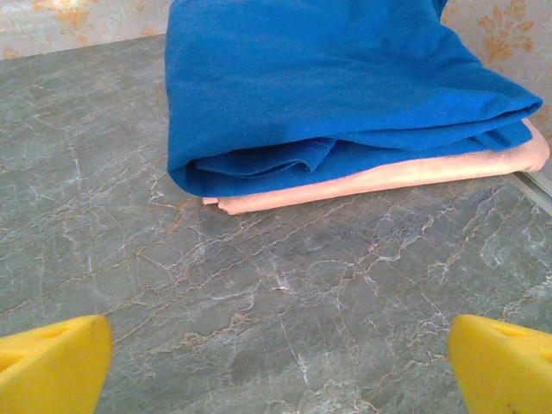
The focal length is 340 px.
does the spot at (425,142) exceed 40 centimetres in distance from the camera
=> No
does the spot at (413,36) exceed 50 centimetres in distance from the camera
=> No
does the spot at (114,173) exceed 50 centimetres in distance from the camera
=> No
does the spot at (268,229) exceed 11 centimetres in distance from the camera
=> Yes
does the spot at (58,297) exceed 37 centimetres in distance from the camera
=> No
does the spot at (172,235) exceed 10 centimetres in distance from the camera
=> Yes
